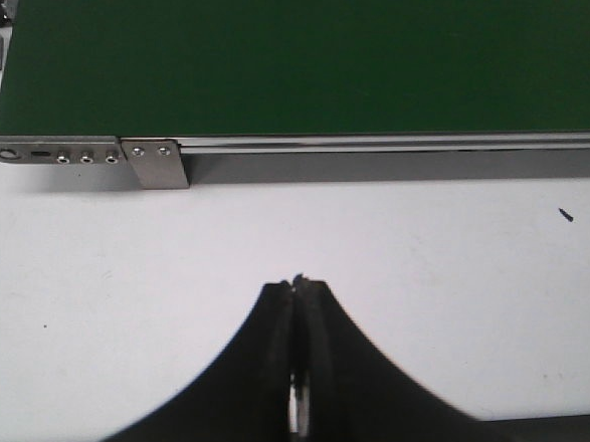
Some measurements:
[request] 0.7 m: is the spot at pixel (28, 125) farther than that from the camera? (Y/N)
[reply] N
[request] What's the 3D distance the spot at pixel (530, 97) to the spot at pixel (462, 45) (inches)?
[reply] That's roughly 2.2 in.
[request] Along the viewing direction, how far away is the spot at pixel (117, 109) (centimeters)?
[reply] About 30.3 cm from the camera.
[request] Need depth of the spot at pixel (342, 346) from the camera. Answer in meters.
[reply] It's 0.087 m away.
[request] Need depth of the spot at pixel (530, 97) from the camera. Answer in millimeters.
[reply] I'd estimate 324 mm.
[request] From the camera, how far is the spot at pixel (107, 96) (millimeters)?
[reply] The camera is 306 mm from the spot at pixel (107, 96).
